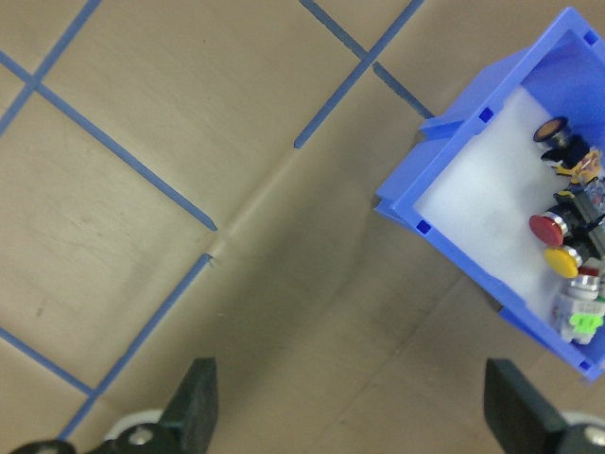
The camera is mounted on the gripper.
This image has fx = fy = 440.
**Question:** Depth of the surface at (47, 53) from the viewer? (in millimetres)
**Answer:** 435 millimeters

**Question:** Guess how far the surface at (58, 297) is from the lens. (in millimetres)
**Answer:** 473 millimeters

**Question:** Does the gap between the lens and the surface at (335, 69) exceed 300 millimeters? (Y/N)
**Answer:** Y

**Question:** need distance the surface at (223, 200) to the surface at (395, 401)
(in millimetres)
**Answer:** 304 millimeters

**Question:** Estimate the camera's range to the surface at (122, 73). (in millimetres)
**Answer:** 442 millimeters

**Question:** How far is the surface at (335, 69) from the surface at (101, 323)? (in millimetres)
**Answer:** 371 millimeters

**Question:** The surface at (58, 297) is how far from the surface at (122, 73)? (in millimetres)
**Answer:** 248 millimeters

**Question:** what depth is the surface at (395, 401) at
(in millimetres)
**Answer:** 511 millimeters

